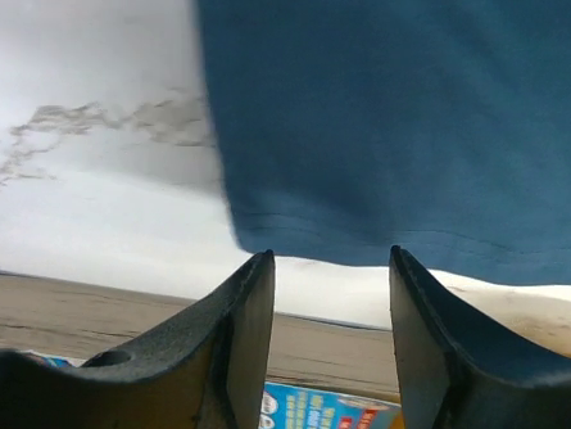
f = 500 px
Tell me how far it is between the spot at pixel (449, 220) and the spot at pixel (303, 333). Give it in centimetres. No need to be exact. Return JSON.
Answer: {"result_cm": 10}
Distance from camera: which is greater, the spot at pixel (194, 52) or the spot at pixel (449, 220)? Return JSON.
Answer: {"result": "spot at pixel (449, 220)"}
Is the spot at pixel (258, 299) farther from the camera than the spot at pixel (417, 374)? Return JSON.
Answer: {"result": true}
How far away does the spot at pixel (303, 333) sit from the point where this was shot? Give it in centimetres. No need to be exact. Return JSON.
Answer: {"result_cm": 22}
